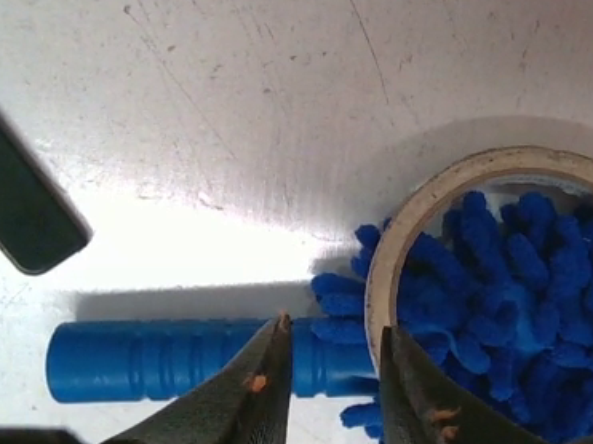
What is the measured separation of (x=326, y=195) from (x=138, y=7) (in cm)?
7.3

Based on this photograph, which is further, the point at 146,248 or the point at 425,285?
the point at 146,248

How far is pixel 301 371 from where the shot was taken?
184mm

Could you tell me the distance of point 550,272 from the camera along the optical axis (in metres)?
0.168

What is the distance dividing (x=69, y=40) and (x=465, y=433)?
5.92 inches

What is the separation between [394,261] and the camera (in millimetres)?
169

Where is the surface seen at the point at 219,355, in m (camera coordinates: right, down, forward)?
(-0.022, 0.039, 0.186)

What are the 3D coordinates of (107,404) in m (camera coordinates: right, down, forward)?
(-0.064, 0.063, 0.217)

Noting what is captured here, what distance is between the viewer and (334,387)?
0.184 meters

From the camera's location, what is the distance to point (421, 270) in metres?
0.177

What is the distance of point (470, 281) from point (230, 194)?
75 mm

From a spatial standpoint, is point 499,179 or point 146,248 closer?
point 499,179

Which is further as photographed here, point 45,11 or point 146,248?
point 146,248

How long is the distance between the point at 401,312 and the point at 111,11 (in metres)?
0.112

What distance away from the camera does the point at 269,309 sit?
0.205 metres

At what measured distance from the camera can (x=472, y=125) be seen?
0.184m

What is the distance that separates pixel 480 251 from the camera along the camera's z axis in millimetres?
171

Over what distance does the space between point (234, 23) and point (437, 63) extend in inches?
2.24

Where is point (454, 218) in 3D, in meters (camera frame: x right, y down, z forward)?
(0.046, -0.001, 0.181)

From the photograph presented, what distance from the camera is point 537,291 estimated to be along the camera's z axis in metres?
0.169

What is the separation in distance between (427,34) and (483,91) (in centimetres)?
2.3
